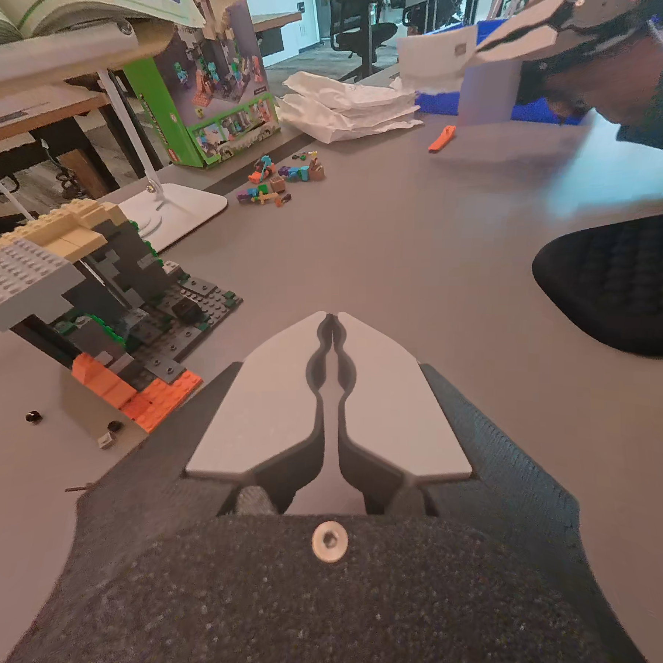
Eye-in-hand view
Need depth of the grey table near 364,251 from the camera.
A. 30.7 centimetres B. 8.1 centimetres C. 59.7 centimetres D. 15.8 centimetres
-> A.
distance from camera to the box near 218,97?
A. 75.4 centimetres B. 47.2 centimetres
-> B.
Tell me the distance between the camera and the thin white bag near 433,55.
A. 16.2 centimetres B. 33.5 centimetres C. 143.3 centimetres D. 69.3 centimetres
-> B.
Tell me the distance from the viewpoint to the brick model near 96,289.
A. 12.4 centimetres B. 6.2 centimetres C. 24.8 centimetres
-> C.
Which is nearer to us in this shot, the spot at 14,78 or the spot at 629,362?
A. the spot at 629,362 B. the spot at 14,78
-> A.
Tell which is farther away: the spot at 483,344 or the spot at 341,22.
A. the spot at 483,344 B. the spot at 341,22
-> B.
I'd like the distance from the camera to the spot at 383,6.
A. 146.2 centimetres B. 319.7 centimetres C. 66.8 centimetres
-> B.
